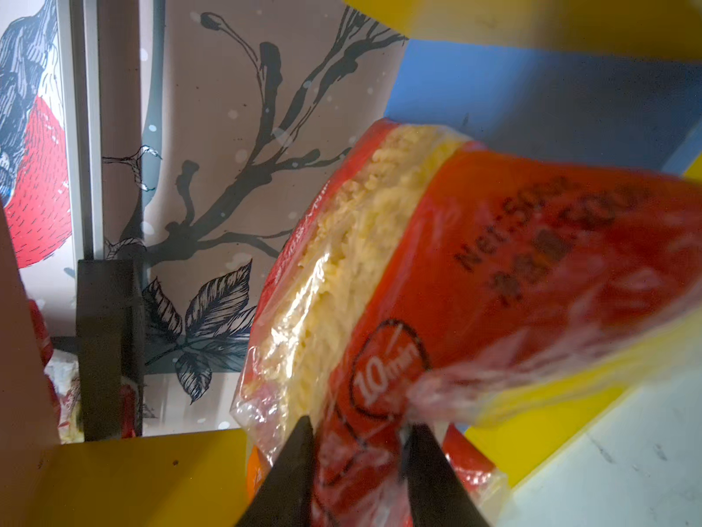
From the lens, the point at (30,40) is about 32.1 cm away.
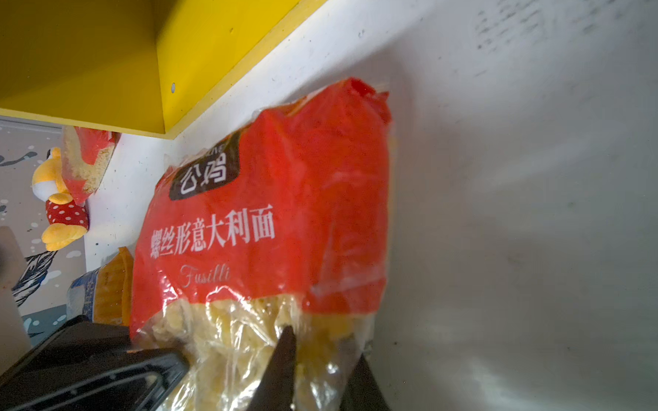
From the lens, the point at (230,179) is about 11.1 cm away.
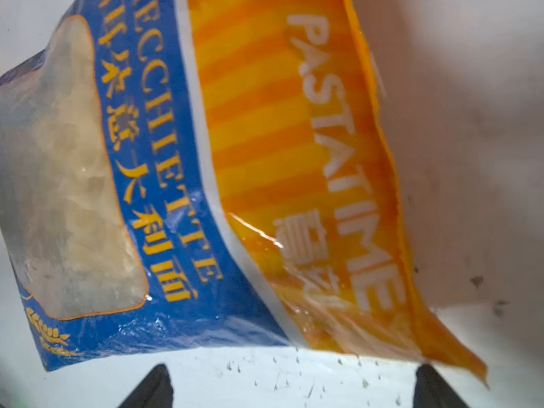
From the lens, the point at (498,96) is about 9.8 cm away.
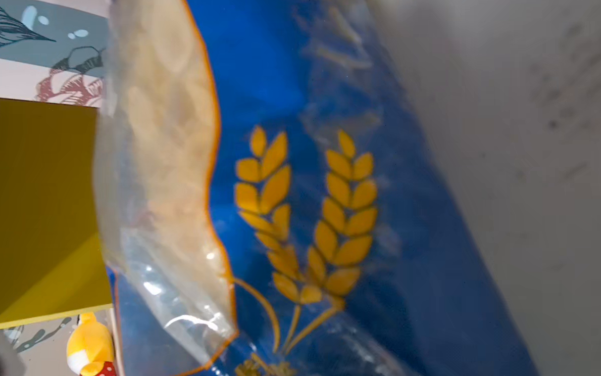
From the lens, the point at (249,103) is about 8.0 cm away.
